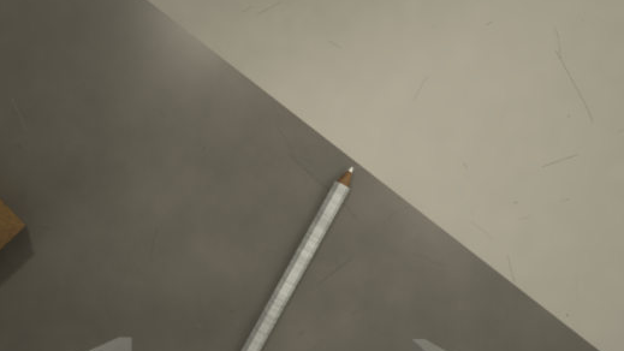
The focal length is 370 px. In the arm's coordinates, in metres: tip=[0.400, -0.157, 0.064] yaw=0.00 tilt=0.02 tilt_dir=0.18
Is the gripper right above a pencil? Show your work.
Pencil: at (285, 286)
Spot straight below the gripper: (276, 279)
Gap right in the picture ≈ 0.004 m
Gap up in the picture ≈ -0.002 m
Picture right, in the arm's axes = (cos(yaw), sin(yaw)) = (cos(0.00), sin(0.00)) = (1.000, 0.000)
Picture up, in the arm's axes = (-sin(yaw), cos(yaw)) = (0.000, 1.000)
Move = gap right · picture right + gap up · picture up = 0.004 · (1.000, 0.000) + (-0.002) · (0.000, 1.000) = (0.004, -0.002) m
Goal = tip + move = (0.400, -0.157) + (0.004, -0.002) = (0.404, -0.159) m
Distance to move = √(0.004² + (-0.002)²) = 0.004 m
Lined up (within 0.02 m)? 0.004 < 0.02, so yes
